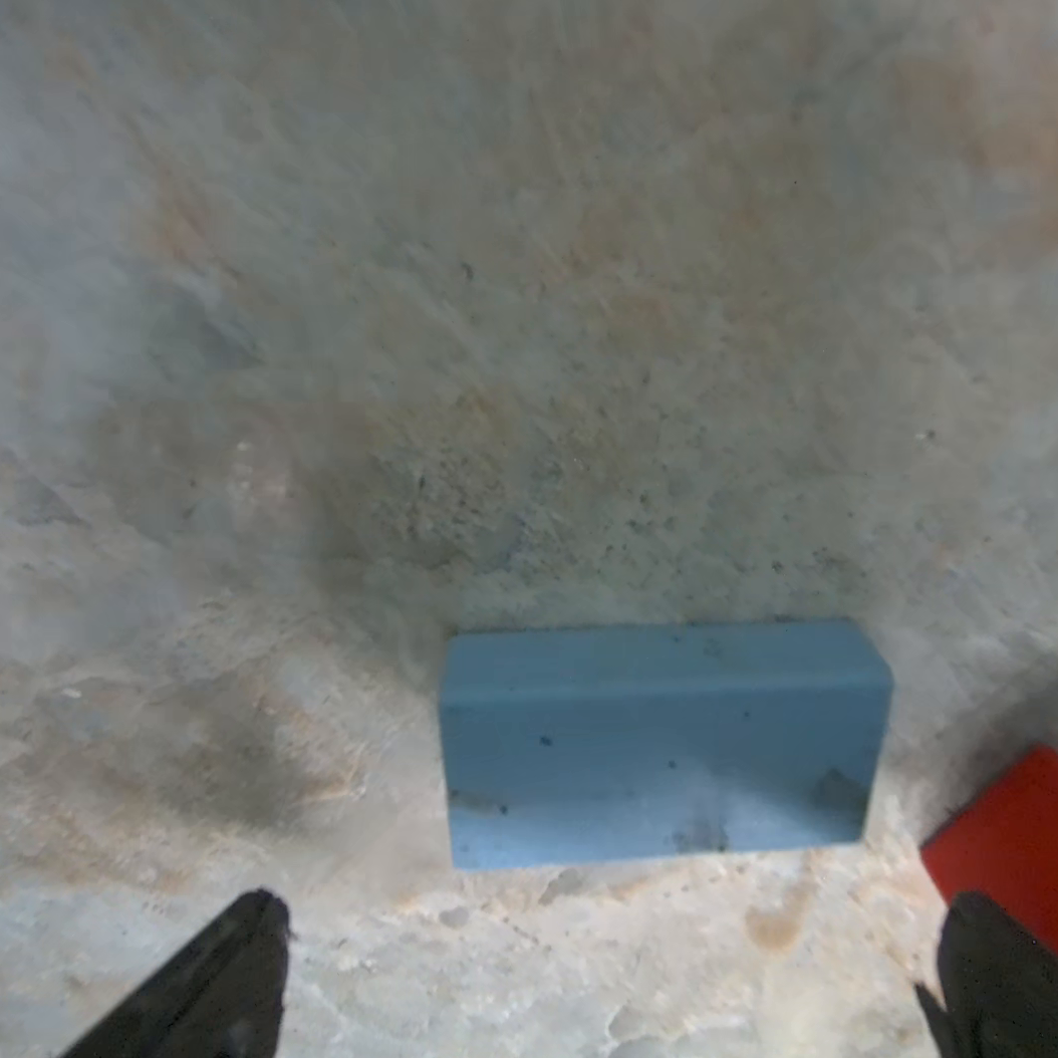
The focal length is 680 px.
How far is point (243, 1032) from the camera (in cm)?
8.3
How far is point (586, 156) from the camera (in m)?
0.08
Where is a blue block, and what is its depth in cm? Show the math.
Location: (625, 741)
Edge pixels: (443, 753), (883, 733)
Span in pixels = √((883 − 443)² + (753 − 733)²) = 440 px
True span ≈ 5.9 cm
Distance = focal length × true span ÷ span in pixels = 680 × 5.9 ÷ 440 = 9.1 cm
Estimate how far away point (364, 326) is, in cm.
8.1
